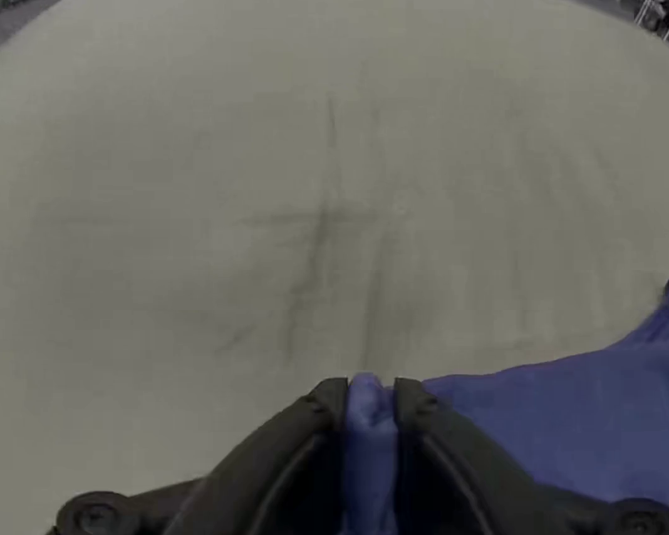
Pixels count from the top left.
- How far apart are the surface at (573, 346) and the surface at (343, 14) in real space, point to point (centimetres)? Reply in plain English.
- approx 50.2 centimeters
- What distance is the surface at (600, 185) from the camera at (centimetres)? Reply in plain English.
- 25.6 centimeters, roughly.
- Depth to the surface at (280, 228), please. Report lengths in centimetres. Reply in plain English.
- 22.7 centimeters, roughly.
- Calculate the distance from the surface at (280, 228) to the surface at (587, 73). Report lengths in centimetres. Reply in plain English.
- About 50.8 centimeters apart.
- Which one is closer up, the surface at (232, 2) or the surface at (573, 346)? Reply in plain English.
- The surface at (573, 346) is closer to the camera.
